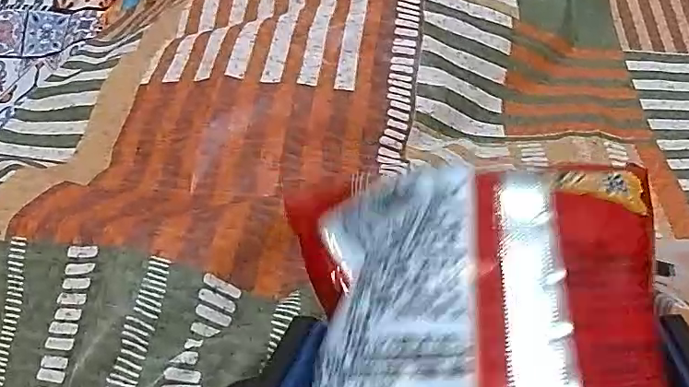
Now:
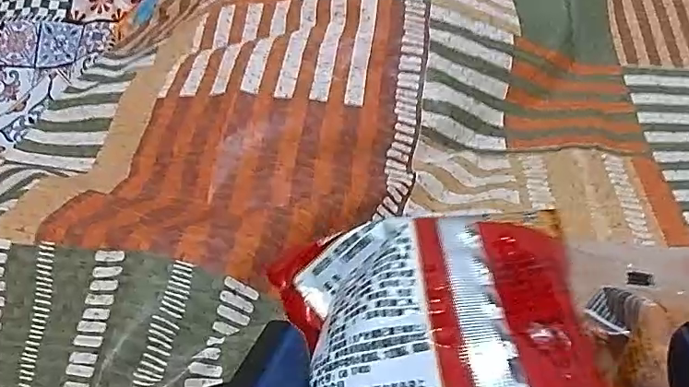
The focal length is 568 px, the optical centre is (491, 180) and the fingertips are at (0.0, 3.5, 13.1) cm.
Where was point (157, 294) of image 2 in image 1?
[131, 292]
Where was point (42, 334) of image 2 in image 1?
[14, 335]
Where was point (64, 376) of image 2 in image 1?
[35, 381]
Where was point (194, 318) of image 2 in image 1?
[171, 318]
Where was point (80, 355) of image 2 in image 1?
[52, 358]
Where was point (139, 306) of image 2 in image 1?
[112, 305]
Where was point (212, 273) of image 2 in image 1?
[191, 269]
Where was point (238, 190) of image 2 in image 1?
[221, 179]
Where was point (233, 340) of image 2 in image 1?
[213, 342]
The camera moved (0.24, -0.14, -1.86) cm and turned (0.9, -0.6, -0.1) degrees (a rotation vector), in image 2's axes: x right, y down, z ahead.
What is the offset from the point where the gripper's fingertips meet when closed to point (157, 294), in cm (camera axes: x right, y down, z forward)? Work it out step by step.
In image 1: (131, 292)
Lens distortion: too large to triangulate
Estimated depth ≈ 20.1 cm
Right of the camera ≈ -13.8 cm
Down from the camera ≈ 4.7 cm
From the fingertips = (right, down, depth) - fingertips = (-13.8, 4.7, 20.1) - (0.0, 3.5, 13.1) = (-13.8, 1.2, 7.0) cm
Would closing now pinch that exact spot? no
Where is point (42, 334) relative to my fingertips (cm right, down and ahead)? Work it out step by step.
In image 1: (14, 335)
Lens distortion: too large to triangulate
Estimated depth ≈ 18.2 cm
Right of the camera ≈ -19.5 cm
Down from the camera ≈ 6.7 cm
From the fingertips = (right, down, depth) - fingertips = (-19.5, 6.7, 18.2) - (0.0, 3.5, 13.1) = (-19.5, 3.2, 5.1) cm
Would closing now pinch that exact spot? no
